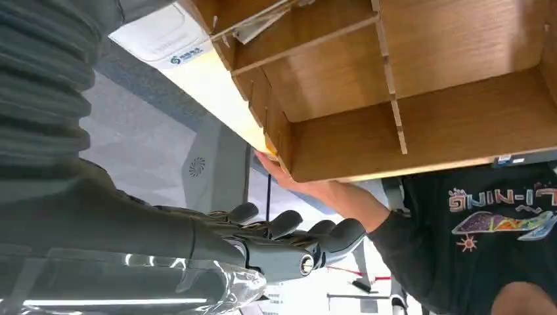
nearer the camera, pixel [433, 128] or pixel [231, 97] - pixel [433, 128]
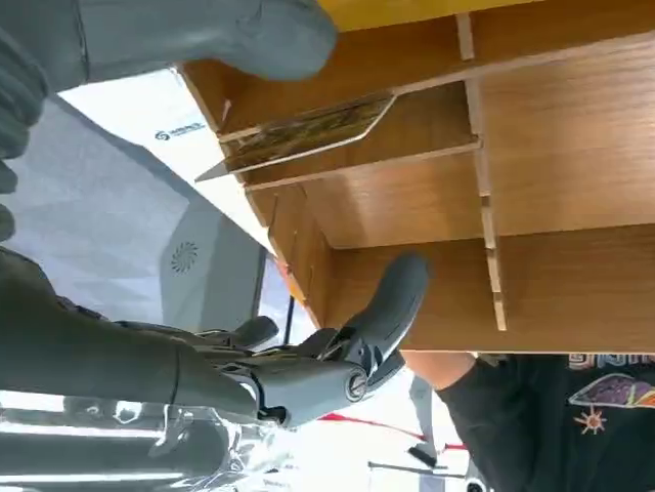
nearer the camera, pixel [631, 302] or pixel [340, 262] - pixel [631, 302]
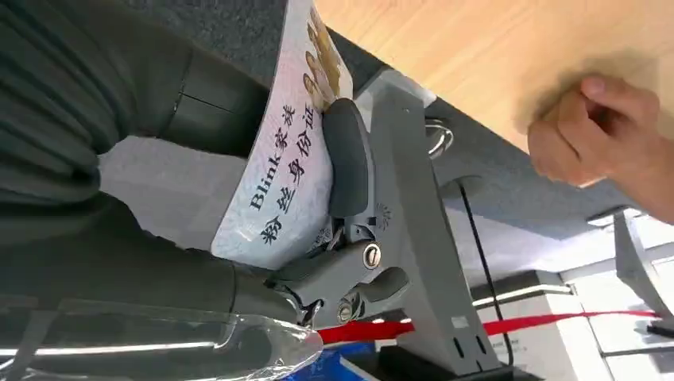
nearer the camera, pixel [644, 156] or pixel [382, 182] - pixel [644, 156]
